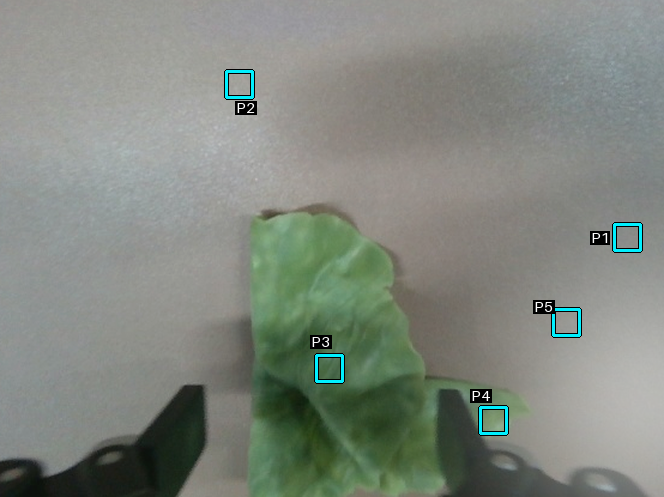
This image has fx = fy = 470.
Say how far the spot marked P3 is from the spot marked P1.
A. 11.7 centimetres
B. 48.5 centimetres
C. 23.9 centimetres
A. 11.7 centimetres
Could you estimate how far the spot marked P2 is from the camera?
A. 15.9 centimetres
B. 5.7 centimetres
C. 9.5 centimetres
A. 15.9 centimetres
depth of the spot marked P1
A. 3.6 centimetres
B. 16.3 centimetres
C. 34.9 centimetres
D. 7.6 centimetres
B. 16.3 centimetres
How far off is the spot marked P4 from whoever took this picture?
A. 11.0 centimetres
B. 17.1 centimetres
B. 17.1 centimetres
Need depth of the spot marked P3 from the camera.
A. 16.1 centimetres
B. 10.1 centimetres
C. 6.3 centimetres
A. 16.1 centimetres
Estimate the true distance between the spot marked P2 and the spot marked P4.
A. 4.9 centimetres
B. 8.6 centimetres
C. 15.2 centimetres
C. 15.2 centimetres
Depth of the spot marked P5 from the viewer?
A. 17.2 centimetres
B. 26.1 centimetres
A. 17.2 centimetres
